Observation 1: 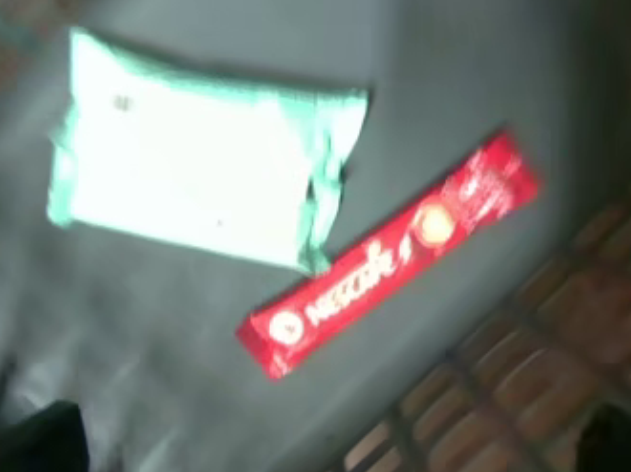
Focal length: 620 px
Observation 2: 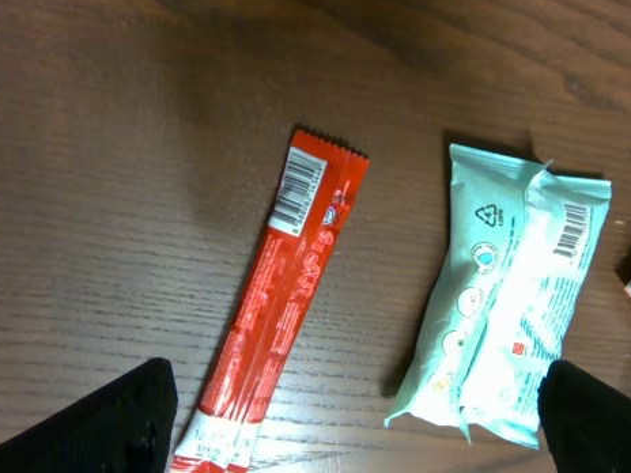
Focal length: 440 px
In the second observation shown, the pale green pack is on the right.
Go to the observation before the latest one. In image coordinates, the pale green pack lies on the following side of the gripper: left.
